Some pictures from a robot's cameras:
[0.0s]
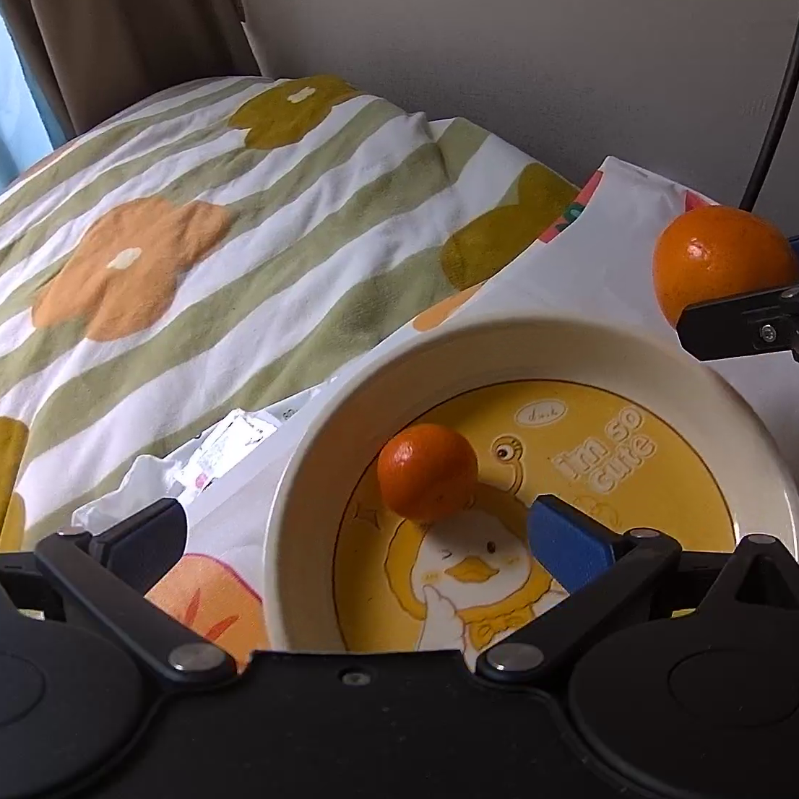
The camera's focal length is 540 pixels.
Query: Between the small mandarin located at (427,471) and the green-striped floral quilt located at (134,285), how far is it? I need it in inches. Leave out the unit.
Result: 21.8
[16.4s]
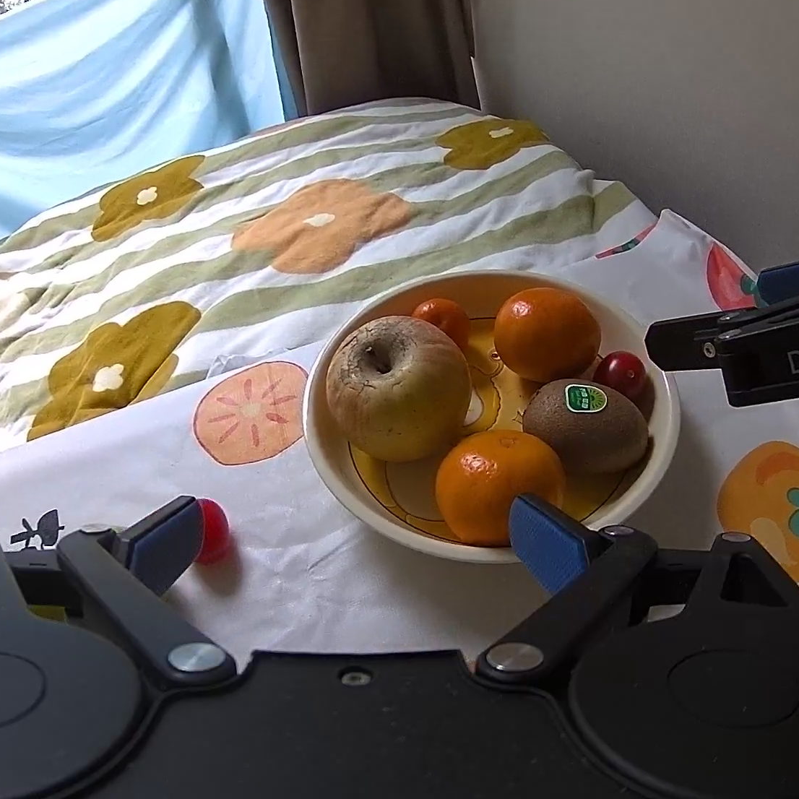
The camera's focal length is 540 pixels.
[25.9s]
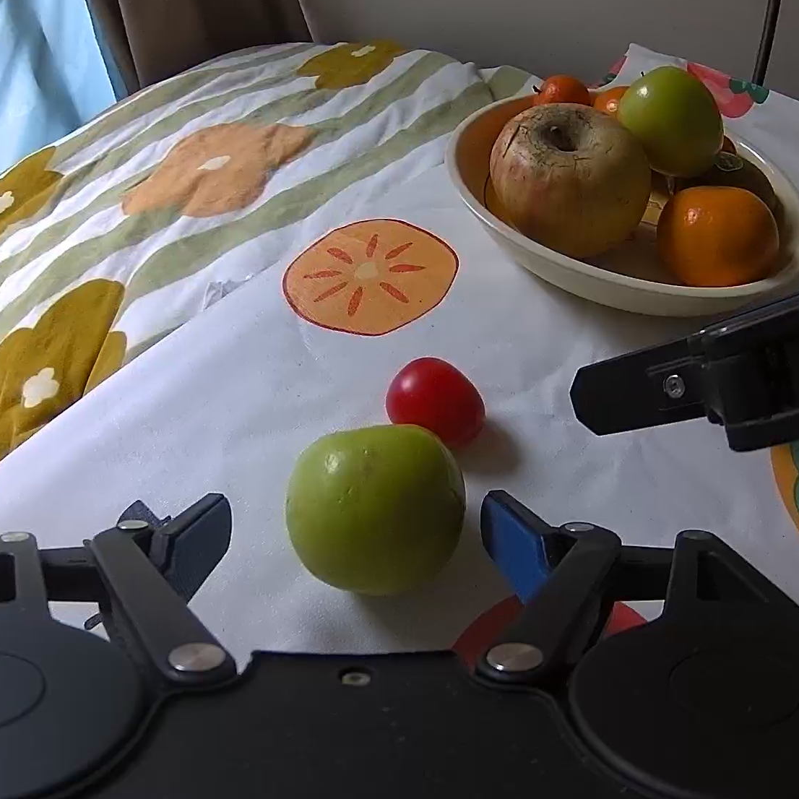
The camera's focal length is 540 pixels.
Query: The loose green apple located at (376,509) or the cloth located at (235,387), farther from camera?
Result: cloth
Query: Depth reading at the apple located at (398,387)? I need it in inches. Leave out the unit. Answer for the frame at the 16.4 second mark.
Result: 9.8
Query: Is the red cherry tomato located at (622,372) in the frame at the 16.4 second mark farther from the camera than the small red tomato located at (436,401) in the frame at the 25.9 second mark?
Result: Yes.
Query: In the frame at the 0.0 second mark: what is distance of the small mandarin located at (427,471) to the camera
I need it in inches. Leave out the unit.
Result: 7.4
